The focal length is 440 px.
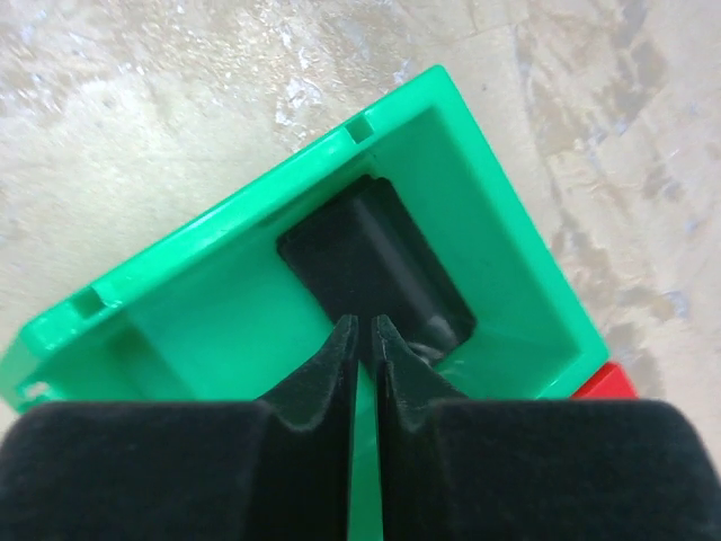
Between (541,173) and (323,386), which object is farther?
(541,173)

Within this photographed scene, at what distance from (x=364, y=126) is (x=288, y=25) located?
0.105m

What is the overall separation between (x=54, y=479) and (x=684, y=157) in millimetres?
327

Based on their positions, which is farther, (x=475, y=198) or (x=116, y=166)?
(x=116, y=166)

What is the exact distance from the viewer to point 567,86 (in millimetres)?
241

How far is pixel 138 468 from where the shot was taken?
3.2 centimetres

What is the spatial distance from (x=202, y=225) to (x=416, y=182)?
0.319ft

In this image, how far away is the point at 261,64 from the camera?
0.655 ft

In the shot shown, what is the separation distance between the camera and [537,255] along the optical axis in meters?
0.151

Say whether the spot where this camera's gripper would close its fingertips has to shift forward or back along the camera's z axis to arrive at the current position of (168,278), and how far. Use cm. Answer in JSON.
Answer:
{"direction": "back", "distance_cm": 2.8}

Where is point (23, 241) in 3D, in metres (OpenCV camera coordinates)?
(-0.141, -0.014, 0.178)

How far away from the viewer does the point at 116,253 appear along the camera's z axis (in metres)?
0.187

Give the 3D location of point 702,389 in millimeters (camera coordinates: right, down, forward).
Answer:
(209, 71, 273)

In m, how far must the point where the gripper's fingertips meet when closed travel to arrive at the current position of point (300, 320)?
0.065

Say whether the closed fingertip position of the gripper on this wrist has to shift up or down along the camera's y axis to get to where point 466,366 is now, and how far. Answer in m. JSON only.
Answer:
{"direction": "down", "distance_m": 0.026}

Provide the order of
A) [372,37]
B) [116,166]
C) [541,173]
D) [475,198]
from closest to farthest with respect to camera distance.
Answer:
[475,198] < [116,166] < [372,37] < [541,173]

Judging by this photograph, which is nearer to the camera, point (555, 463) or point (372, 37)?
point (555, 463)

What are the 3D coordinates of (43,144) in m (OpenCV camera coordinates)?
(-0.133, -0.054, 0.179)

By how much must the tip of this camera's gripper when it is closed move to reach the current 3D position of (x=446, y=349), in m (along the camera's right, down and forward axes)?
(0.039, 0.019, 0.063)

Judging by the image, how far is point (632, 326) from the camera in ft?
0.846

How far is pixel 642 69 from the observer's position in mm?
253

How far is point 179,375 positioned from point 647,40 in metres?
0.310

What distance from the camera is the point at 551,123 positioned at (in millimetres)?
239

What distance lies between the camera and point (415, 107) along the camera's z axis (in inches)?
5.36

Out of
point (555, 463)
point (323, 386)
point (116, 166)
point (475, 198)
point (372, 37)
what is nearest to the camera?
point (555, 463)

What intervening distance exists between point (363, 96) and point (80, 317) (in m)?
0.156

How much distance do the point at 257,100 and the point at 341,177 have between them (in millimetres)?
55
